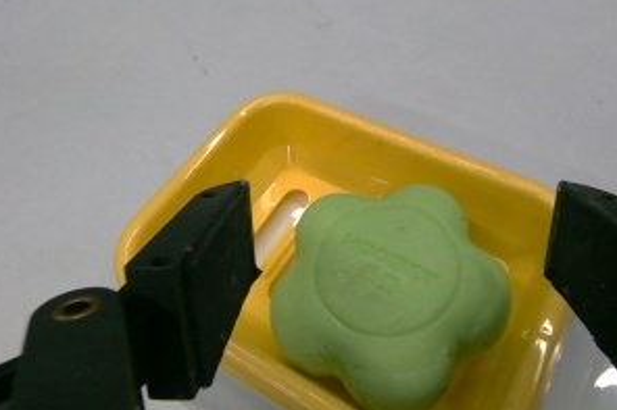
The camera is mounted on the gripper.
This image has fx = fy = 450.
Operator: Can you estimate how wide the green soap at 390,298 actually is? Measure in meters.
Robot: 0.060
